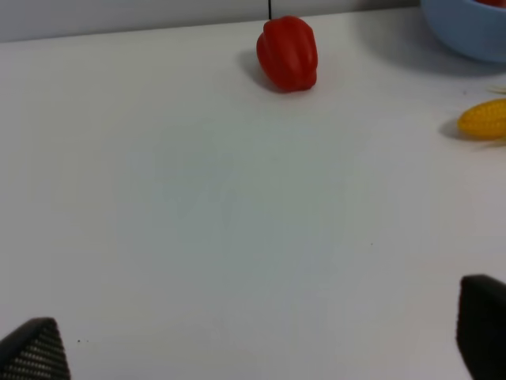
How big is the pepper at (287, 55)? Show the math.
Real size ≈ 8.3 cm
Edges: (283, 17), (291, 90)
Apparent size = √((291 − 283)² + (90 − 17)²) = 73 px
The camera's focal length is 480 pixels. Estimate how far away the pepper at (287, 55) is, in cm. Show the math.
Depth = focal length × real size ÷ apparent size = 480 × 8.3 ÷ 73 = 54.6 cm
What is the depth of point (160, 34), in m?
0.666
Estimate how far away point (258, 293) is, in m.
0.389
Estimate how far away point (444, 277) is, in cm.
39.0
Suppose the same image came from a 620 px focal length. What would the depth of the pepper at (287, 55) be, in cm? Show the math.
Depth = focal length × real size ÷ apparent size = 620 × 8.3 ÷ 73 = 70.5 cm
